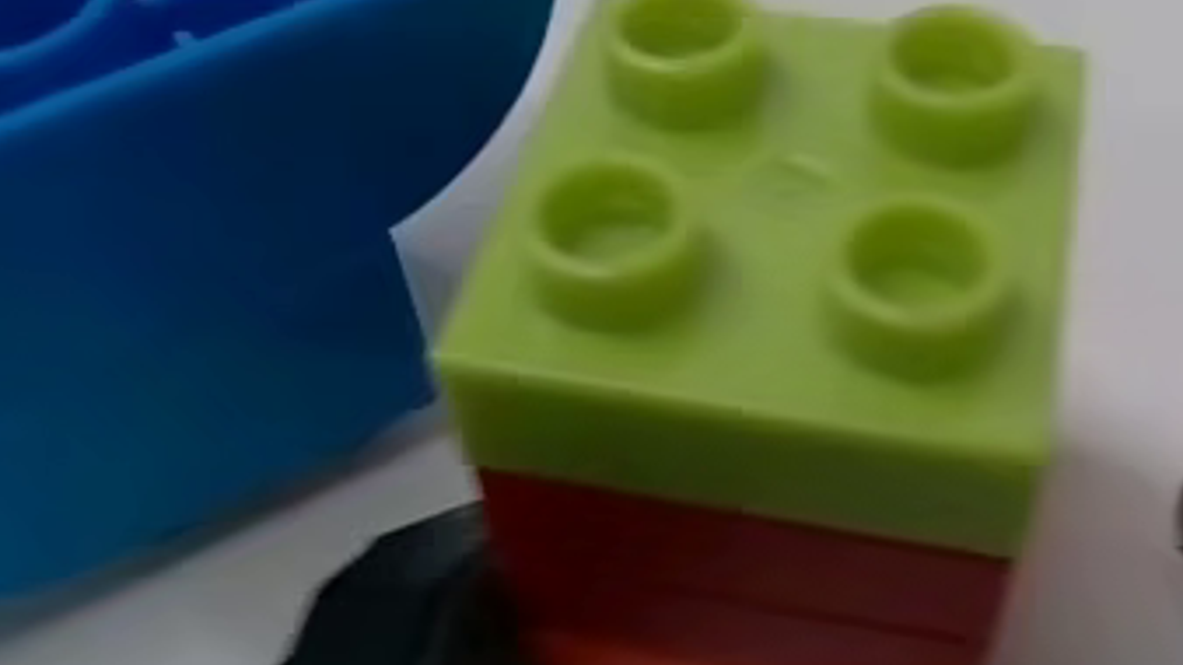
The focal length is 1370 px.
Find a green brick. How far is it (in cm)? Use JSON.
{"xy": [782, 253], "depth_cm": 7.7}
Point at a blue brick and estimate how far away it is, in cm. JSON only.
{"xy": [78, 267], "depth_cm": 8.4}
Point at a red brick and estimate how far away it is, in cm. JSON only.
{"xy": [747, 589], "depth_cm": 8.3}
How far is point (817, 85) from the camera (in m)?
0.085
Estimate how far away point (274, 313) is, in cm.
9.6
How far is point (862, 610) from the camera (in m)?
0.083
